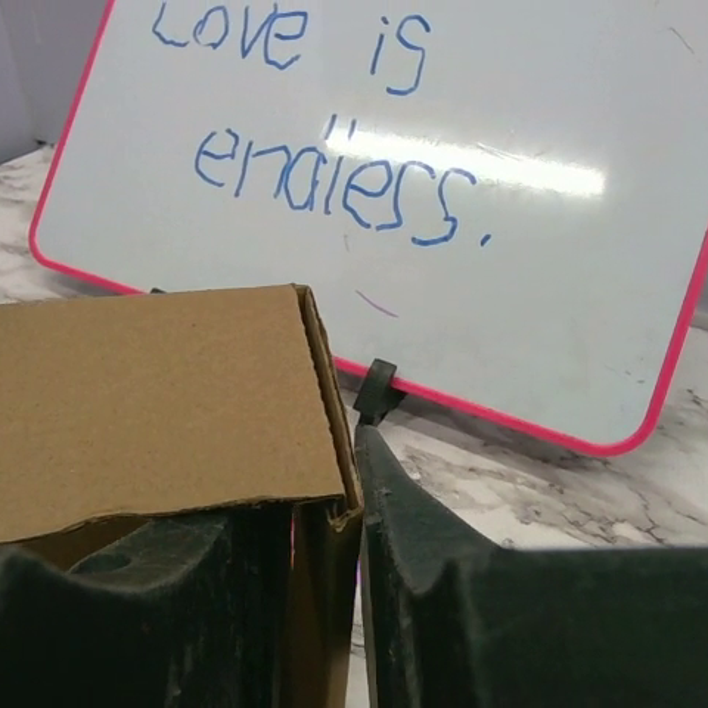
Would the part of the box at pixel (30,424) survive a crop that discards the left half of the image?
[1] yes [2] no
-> [2] no
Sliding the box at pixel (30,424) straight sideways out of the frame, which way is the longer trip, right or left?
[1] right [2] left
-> [1] right
